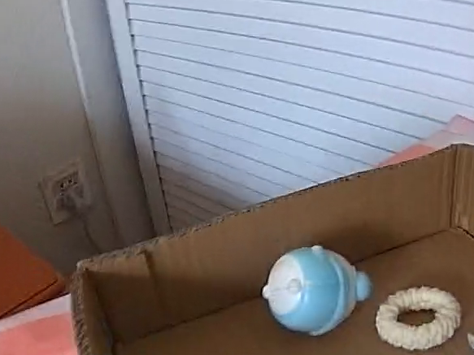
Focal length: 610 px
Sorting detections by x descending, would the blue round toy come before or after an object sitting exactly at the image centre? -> before
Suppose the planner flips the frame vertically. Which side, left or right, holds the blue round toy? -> right
